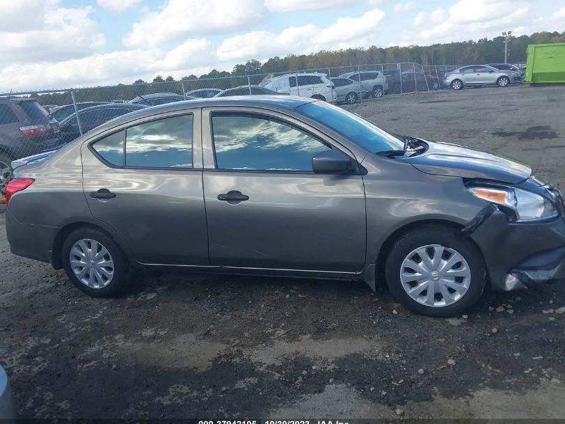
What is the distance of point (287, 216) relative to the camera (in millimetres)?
4297

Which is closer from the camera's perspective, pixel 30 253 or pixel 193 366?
pixel 193 366

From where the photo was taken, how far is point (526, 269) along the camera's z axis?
3.97 metres

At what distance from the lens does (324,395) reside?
10.9 ft

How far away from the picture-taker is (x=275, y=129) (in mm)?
4459

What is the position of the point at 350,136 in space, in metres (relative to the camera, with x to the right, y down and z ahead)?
(0.55, -0.61, 4.46)

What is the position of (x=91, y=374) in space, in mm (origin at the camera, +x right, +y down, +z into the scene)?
(-1329, 1133, 3803)

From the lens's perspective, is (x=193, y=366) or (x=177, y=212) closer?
(x=193, y=366)

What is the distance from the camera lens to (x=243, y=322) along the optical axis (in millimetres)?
4398

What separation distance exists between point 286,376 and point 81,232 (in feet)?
7.97

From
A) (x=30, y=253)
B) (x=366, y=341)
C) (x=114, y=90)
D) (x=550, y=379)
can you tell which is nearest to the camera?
(x=550, y=379)

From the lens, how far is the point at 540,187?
416 cm

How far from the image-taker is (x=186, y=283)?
5.30 meters

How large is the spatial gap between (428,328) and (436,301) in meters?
0.22

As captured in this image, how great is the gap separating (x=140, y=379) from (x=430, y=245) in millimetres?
2254

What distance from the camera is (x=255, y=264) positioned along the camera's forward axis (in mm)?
4535

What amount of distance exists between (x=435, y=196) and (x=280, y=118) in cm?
138

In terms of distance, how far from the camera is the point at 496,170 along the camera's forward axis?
418 cm

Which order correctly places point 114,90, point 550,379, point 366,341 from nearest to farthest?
point 550,379, point 366,341, point 114,90

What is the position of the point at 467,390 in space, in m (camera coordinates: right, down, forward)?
(1.10, 1.06, 3.26)

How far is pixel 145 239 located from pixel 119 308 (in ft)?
2.28

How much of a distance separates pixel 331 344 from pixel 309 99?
7.53 feet
